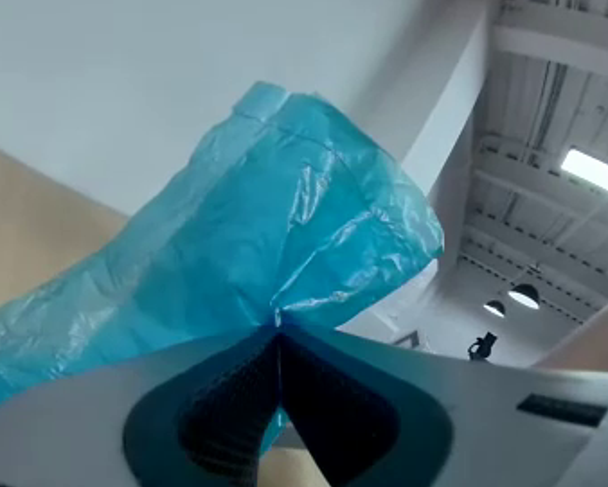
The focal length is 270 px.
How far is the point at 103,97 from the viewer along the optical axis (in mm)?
449

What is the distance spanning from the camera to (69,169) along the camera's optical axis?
1.548ft

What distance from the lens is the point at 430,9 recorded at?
1.087 m

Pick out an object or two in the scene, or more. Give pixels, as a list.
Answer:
- bag (232, 236)

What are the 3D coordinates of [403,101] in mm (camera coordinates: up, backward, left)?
(651, -1127, -483)

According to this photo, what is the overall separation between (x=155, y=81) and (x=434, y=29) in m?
1.493

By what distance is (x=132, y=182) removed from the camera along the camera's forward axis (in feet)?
1.950

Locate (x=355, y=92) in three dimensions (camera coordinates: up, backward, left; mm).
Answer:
(618, -1003, -223)

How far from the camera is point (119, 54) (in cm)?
42.3

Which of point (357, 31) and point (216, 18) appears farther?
point (357, 31)

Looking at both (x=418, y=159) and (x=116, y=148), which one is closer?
(x=116, y=148)

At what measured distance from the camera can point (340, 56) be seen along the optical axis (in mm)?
858

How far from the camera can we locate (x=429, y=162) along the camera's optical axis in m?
1.255

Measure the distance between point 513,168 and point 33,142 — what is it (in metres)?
3.478

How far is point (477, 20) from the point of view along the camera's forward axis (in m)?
1.057

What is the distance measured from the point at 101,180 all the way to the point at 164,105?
0.795 feet

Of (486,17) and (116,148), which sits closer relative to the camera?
(116,148)

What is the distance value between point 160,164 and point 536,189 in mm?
3235
